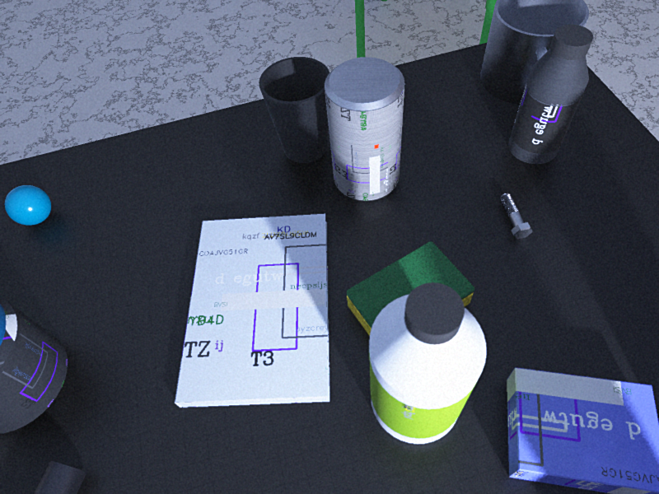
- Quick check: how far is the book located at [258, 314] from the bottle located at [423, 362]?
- Estimated: 7.4 inches.
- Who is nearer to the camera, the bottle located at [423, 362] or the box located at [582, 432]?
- The bottle is closest.
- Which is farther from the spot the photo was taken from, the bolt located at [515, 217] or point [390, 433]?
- The bolt located at [515, 217] is further away.
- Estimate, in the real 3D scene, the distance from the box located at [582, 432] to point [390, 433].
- Estimated: 5.2 inches.
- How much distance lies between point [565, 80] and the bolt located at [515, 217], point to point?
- It's about 4.8 inches.
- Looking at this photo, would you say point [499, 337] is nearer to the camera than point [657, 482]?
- No
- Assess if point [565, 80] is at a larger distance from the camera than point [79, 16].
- No
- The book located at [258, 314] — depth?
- 16.5 inches, roughly.
